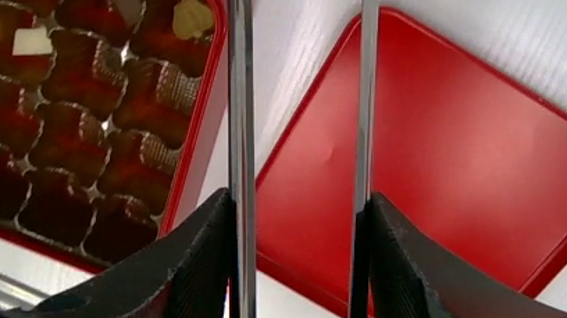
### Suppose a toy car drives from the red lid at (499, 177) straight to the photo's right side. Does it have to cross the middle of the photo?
no

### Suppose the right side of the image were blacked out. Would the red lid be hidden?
yes

